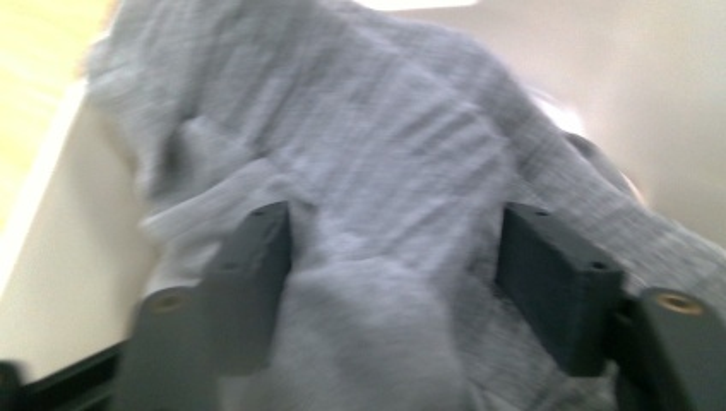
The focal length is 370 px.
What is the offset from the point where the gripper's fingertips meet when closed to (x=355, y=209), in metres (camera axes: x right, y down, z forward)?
(-0.011, -0.005, -0.021)

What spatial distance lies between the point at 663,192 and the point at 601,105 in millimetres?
57

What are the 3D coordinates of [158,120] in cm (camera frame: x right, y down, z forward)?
(-5.4, -2.2, 9.9)

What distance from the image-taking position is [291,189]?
0.096m

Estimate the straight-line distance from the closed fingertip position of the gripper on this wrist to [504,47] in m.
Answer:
0.174

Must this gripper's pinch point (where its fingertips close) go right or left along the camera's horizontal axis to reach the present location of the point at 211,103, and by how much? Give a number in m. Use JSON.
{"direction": "left", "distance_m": 0.049}

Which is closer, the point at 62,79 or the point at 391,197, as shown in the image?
the point at 391,197

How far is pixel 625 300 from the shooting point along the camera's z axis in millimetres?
63

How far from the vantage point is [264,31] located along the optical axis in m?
0.095

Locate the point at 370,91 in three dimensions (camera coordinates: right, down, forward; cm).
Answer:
(0.2, -2.8, 9.3)

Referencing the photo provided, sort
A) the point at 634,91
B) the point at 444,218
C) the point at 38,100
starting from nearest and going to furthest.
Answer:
the point at 444,218, the point at 634,91, the point at 38,100

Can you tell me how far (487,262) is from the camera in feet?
0.300

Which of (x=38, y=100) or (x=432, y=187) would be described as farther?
(x=38, y=100)

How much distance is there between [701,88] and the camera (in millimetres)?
204

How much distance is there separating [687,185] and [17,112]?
387 millimetres

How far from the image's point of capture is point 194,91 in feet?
0.321

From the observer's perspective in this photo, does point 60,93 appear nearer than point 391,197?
No

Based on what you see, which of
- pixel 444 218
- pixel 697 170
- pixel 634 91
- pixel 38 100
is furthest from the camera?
pixel 38 100

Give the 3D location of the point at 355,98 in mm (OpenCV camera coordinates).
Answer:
(-2, -27, 94)

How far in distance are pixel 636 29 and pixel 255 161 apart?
24.9cm

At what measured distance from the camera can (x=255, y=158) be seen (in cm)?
9.9

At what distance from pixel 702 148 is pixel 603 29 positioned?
92 millimetres

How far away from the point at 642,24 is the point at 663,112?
0.199 feet

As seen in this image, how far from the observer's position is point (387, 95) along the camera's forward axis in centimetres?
9.3

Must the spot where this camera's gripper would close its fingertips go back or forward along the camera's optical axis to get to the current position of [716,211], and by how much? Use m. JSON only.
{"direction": "forward", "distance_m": 0.062}

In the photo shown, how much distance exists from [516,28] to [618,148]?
0.099 metres

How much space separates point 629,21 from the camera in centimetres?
22.3
